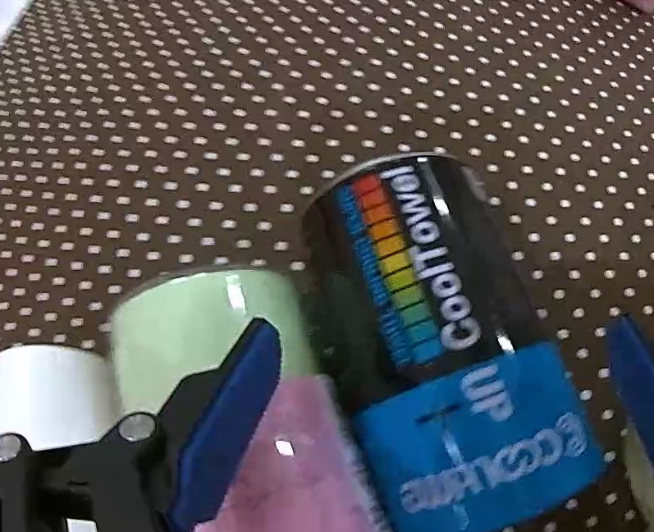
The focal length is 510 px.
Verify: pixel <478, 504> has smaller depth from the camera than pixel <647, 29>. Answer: yes
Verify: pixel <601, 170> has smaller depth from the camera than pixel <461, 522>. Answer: no
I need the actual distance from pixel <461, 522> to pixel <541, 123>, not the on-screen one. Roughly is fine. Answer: 185 mm
